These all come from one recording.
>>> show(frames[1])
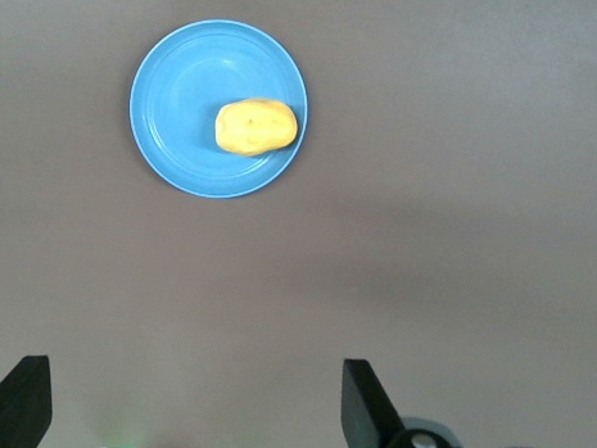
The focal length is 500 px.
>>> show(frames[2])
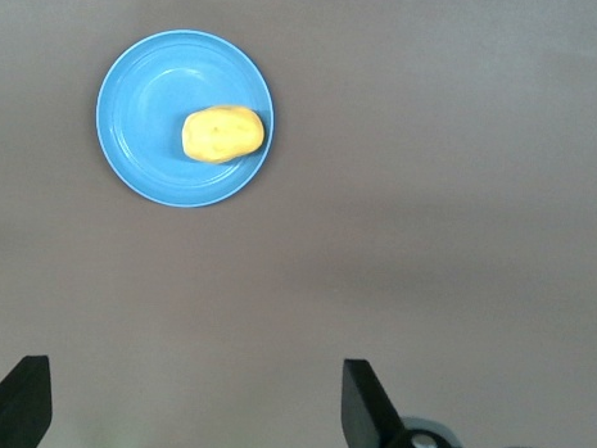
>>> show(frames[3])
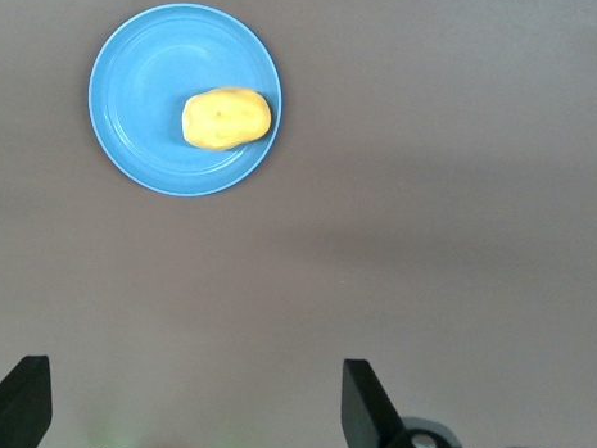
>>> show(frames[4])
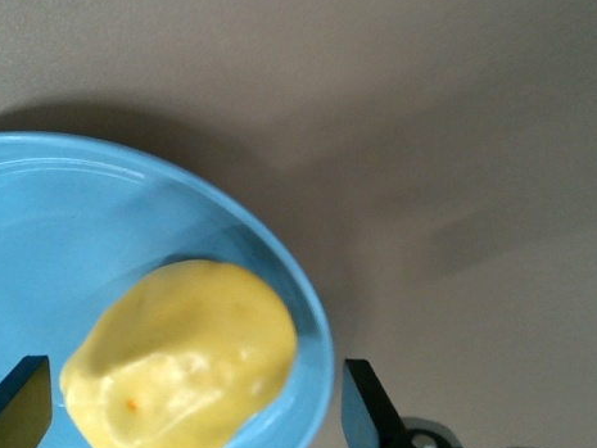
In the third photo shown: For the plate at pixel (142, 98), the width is 8.0 inches.
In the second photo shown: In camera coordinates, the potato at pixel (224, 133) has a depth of 21.2 inches.
